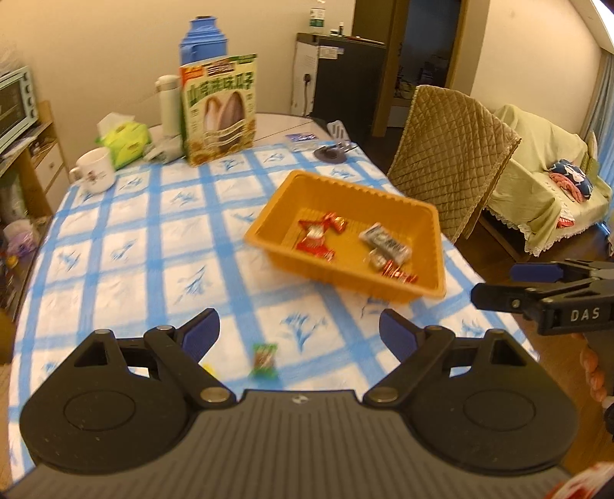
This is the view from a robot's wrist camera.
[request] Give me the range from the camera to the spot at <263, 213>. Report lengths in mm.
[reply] 411 mm
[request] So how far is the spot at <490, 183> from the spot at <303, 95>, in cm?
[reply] 82.1 cm
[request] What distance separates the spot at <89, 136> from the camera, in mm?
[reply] 1045 mm
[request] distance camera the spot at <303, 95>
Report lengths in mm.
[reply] 1112 mm
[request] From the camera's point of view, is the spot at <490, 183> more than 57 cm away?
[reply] yes
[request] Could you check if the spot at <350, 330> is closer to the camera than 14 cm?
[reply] no
